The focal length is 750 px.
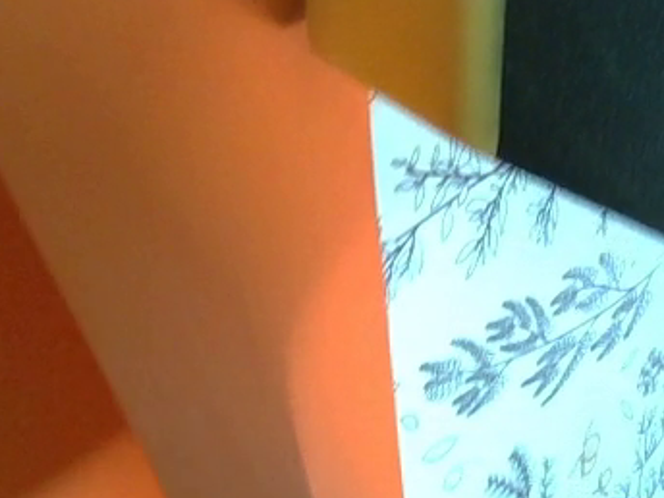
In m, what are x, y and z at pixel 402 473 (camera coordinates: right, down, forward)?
(0.014, 0.045, 0.149)

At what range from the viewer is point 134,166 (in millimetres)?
93

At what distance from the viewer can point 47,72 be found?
8.3cm

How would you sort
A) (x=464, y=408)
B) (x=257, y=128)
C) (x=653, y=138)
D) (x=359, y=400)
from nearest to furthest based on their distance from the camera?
(x=653, y=138) → (x=257, y=128) → (x=359, y=400) → (x=464, y=408)

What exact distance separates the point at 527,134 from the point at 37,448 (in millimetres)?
72

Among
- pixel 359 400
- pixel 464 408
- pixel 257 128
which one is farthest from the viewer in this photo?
pixel 464 408

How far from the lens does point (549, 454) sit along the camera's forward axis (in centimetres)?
20.4

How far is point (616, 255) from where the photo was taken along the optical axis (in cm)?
20.6

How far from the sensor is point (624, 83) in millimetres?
74

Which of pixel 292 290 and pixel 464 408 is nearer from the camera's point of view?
pixel 292 290

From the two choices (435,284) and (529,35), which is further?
(435,284)

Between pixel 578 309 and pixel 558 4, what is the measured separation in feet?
0.45

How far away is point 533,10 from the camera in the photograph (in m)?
0.08

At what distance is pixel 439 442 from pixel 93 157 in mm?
108

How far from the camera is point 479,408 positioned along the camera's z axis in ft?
0.57

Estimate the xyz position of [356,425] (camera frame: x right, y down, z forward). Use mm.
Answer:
(5, 32, 136)

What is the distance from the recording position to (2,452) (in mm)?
97

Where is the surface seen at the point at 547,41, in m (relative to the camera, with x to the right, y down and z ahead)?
(0.023, -0.022, 0.077)

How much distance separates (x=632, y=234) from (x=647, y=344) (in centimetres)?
4.5

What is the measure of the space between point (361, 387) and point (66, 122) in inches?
2.83

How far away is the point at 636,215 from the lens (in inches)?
3.08

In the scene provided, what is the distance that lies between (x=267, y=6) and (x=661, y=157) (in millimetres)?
58

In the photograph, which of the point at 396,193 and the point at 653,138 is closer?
the point at 653,138
